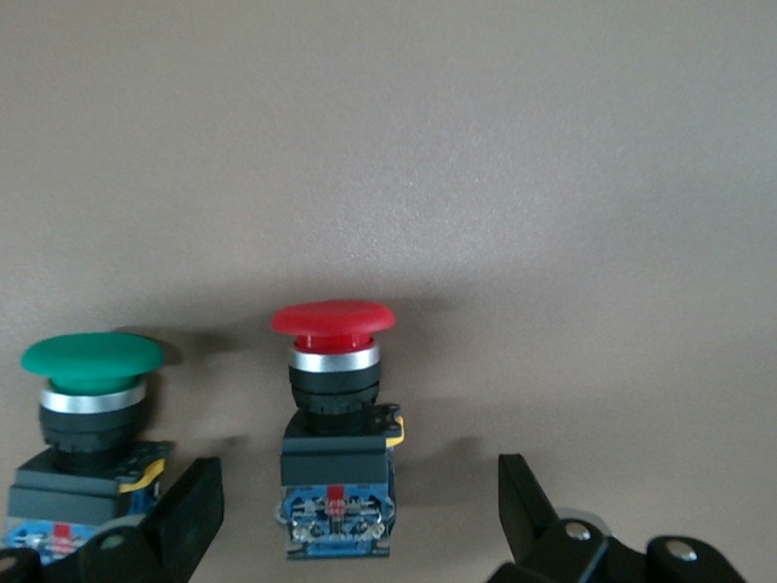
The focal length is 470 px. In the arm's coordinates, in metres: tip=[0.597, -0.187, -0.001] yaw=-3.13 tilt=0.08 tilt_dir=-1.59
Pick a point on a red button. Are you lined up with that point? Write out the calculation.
Red button: pixel (333, 426)
Going straight down, the gripper lands at: (360, 464)
Gap right in the image ≈ -0.008 m
Gap up in the image ≈ 0.016 m
Image right, in the arm's axes = (cos(yaw), sin(yaw)) = (cos(-3.13), sin(-3.13)) = (-1.000, -0.012)
Image up, in the arm's axes = (-sin(yaw), cos(yaw)) = (0.012, -1.000)
Move = gap right · image right + gap up · image up = -0.008 · (-1.000, -0.012) + 0.016 · (0.012, -1.000) = (0.008, -0.016) m
New position = tip + move = (0.597, -0.187) + (0.008, -0.016) = (0.605, -0.203) m
Length of the move = √(0.008² + (-0.016)²) = 0.018 m
Lined up (within 0.02 m)? 0.018 < 0.02, so yes
